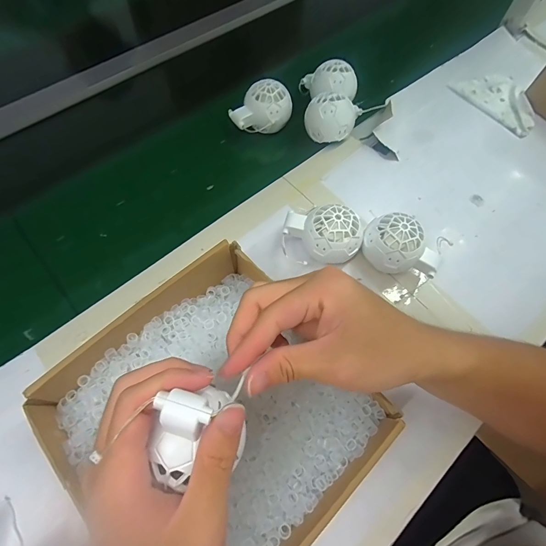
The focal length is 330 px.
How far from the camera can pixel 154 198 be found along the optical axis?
44.1 cm

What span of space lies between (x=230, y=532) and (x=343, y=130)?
424 mm

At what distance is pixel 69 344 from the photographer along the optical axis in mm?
328

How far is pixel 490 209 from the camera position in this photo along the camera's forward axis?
0.416 meters

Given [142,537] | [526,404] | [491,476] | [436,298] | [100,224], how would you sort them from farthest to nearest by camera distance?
1. [491,476]
2. [100,224]
3. [436,298]
4. [526,404]
5. [142,537]

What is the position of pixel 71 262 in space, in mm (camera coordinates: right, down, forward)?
(-219, -11, 364)

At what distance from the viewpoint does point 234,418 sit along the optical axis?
170mm

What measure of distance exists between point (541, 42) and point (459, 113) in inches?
9.45

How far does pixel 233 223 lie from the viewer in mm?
388

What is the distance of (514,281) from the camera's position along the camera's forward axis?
37.9cm

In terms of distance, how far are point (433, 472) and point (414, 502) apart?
0.031 metres

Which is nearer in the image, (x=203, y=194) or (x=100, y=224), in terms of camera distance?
(x=100, y=224)

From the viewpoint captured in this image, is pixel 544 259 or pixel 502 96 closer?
pixel 544 259

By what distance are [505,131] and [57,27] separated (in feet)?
3.430

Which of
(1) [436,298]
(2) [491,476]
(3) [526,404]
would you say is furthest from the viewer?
(2) [491,476]

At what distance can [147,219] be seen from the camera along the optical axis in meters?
0.420

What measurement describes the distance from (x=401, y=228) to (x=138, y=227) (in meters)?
0.303

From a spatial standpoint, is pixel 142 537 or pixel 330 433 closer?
pixel 142 537

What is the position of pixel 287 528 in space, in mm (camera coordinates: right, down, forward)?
(11, 180, 236)

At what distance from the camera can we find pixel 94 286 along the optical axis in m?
0.362

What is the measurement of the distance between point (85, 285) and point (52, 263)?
0.152ft

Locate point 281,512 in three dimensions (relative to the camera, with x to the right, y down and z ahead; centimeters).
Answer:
(0.6, 17.0, 23.7)

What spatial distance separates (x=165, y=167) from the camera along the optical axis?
0.492m
